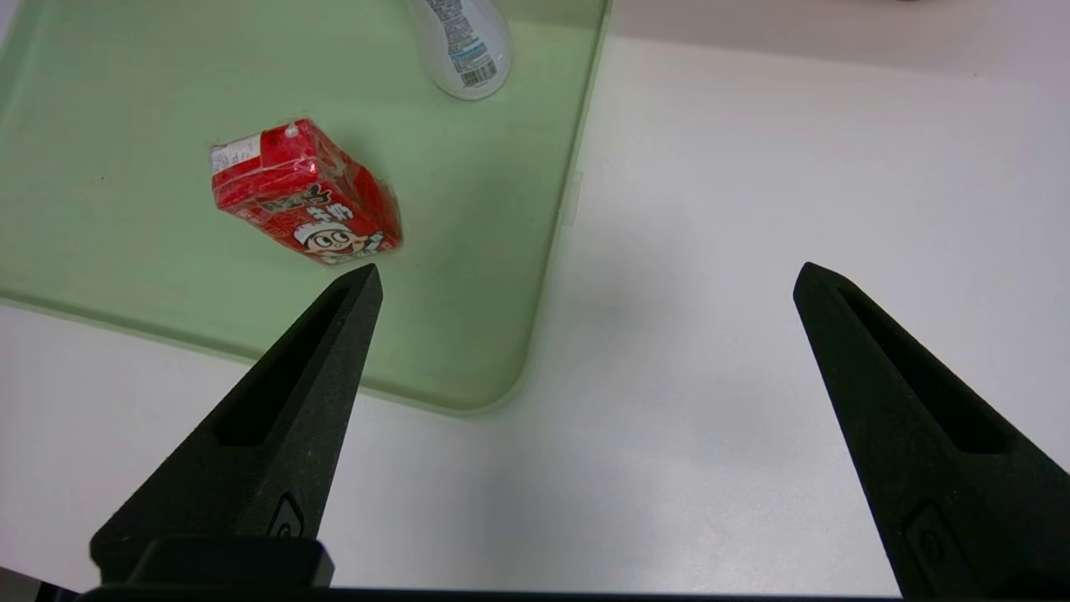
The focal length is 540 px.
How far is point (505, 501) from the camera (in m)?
0.273
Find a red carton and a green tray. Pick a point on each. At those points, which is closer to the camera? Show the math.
Red carton: pixel (291, 185), depth ≈ 22.1 cm
Green tray: pixel (143, 80), depth ≈ 34.4 cm
Comparison: 22.1 < 34.4
Closer: red carton
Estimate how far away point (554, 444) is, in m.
0.275
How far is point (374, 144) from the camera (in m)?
0.315
